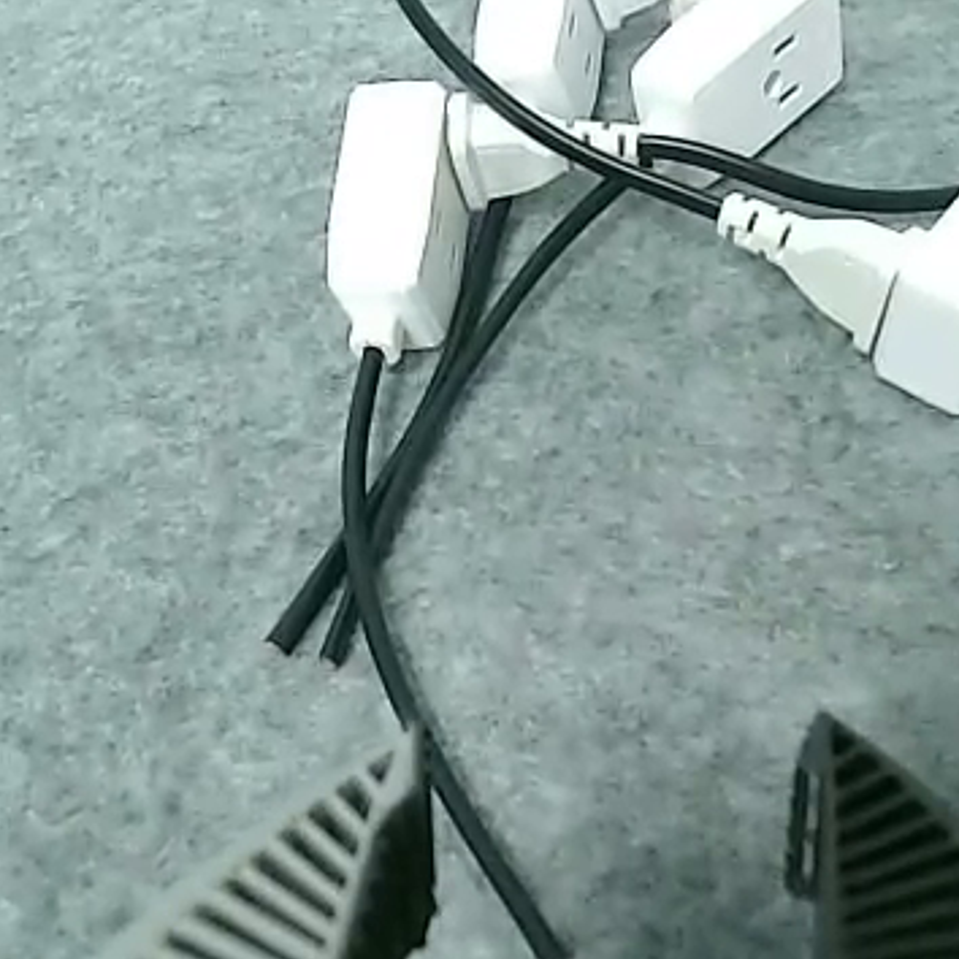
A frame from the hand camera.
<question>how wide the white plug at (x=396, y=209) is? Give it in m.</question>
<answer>About 0.029 metres.</answer>
